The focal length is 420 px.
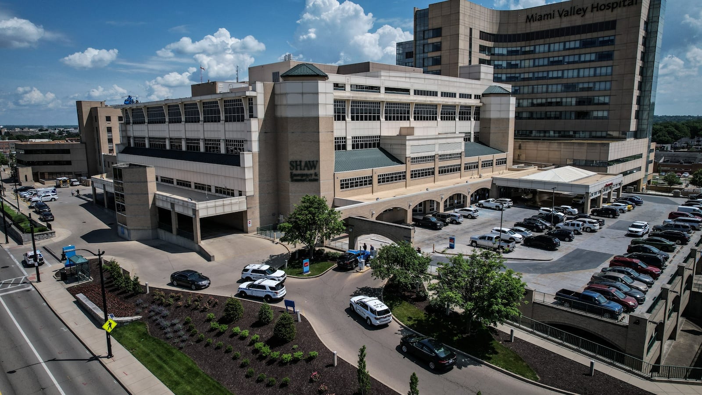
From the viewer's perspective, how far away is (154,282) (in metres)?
40.1

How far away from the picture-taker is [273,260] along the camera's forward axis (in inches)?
1729

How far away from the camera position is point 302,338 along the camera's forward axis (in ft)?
94.8

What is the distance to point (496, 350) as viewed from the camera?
90.1ft

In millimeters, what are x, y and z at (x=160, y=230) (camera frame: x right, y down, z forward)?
(-24728, 4297, 54906)

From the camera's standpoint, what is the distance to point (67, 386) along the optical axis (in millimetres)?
26125

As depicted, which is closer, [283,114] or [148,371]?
[148,371]

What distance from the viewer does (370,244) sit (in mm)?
50375

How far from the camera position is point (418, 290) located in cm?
3531

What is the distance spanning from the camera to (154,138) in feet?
238

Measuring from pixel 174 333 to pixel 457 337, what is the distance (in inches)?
812

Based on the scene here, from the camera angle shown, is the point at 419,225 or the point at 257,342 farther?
the point at 419,225

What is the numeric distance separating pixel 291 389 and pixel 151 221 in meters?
39.0

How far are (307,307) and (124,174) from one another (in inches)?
1365

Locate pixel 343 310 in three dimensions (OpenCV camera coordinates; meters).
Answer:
(-0.59, 8.75, 32.78)

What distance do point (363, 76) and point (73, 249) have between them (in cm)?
4486

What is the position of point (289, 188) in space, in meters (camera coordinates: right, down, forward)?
(-7.81, -1.08, 53.66)

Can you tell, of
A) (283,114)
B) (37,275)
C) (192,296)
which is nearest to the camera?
(192,296)

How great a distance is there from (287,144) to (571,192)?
4226 cm

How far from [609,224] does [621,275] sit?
2561 centimetres

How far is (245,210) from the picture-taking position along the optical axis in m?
52.6

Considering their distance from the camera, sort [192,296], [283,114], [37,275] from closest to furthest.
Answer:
[192,296] → [37,275] → [283,114]
